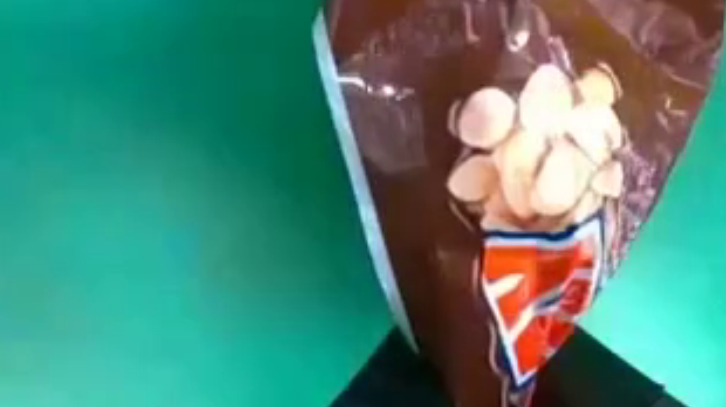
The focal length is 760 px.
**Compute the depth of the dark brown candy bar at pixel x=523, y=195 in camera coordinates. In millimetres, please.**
70

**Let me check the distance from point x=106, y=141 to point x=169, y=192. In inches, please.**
0.4

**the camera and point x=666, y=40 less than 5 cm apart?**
no

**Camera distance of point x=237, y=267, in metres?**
0.113

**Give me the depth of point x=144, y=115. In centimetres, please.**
9.9

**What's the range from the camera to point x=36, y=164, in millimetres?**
99

